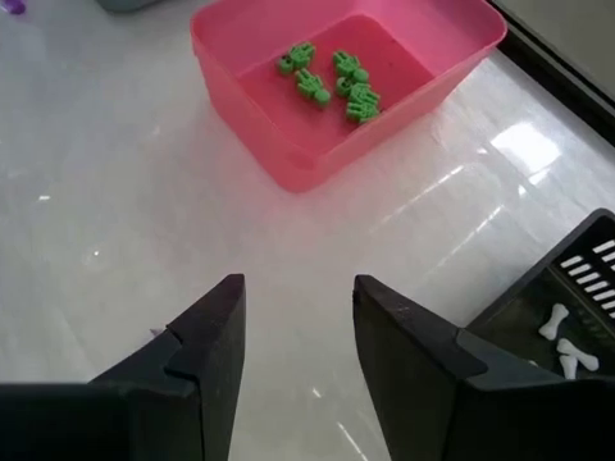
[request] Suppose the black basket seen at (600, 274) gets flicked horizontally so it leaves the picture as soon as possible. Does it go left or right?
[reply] right
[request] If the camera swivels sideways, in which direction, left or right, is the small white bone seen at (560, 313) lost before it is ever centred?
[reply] left
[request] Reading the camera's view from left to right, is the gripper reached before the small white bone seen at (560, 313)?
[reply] yes
